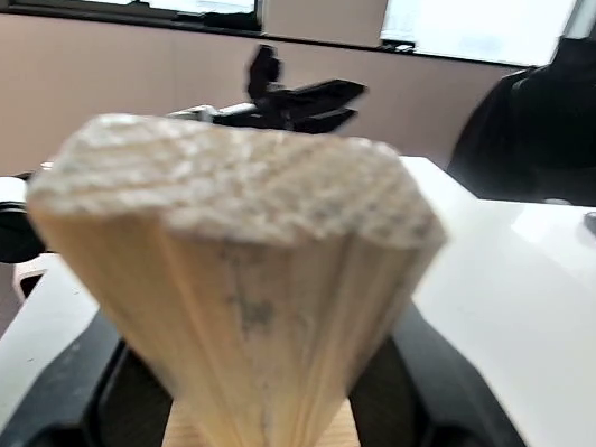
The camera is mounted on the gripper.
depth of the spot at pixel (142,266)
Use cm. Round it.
5 cm

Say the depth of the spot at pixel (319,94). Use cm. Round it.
32 cm

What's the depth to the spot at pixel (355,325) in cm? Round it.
6 cm

